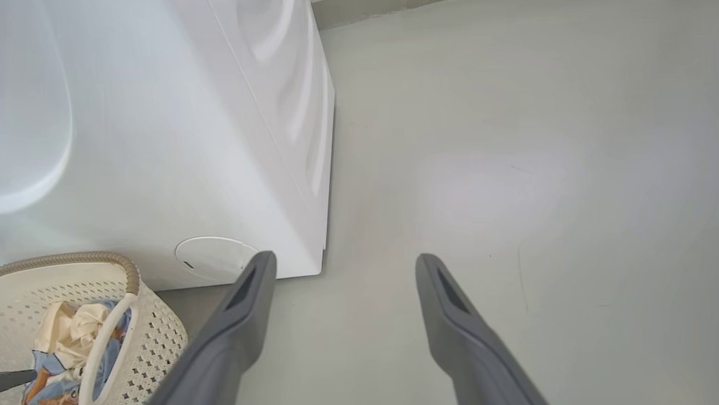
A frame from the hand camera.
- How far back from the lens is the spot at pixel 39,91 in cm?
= 24.2
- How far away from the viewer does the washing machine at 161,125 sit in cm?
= 24.9
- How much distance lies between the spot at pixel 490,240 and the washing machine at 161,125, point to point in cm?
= 36.9
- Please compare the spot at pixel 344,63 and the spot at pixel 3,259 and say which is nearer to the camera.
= spot at pixel 3,259
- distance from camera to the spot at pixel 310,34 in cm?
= 53.1
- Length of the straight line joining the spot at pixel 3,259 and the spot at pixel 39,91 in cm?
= 30.2
